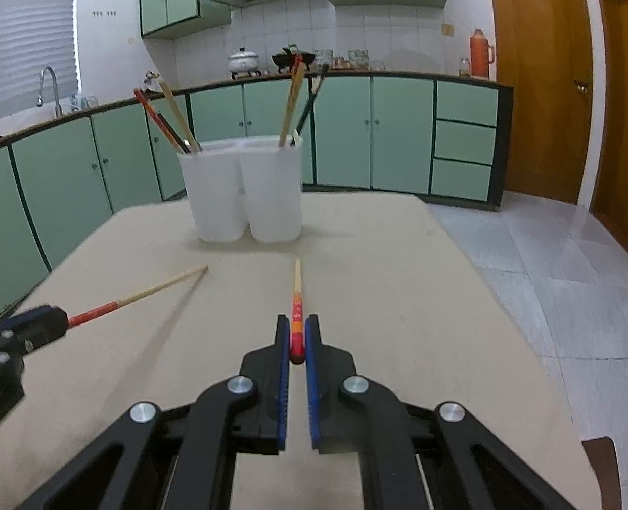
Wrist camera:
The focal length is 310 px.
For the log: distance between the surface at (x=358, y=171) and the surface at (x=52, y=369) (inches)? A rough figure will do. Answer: 73 inches.
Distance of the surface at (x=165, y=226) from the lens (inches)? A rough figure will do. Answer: 18 inches.
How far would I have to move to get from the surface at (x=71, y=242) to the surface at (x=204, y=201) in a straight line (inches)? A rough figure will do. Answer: 55 inches.
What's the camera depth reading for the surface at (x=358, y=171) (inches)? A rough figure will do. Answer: 74 inches.
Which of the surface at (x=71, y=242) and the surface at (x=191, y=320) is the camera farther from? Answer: The surface at (x=71, y=242).
